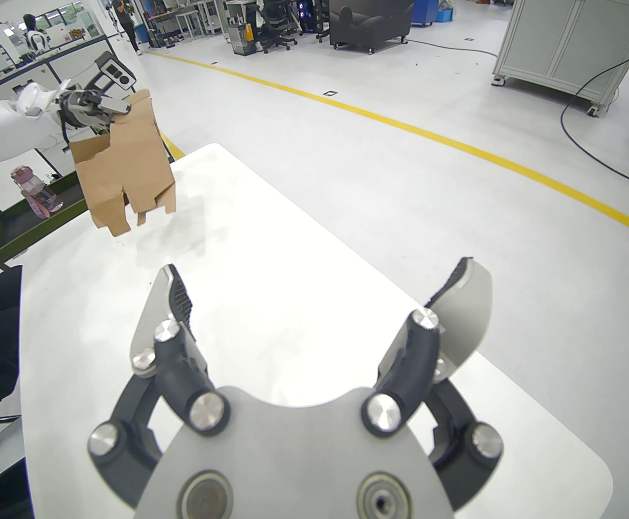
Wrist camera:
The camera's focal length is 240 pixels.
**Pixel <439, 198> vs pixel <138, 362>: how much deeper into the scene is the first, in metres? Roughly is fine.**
~1.3 metres

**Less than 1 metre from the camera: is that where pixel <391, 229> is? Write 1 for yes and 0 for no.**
0

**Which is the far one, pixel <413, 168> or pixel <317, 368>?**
pixel <413, 168>

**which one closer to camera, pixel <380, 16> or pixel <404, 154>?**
pixel <404, 154>

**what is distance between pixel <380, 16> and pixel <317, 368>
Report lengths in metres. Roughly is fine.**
~3.8 metres

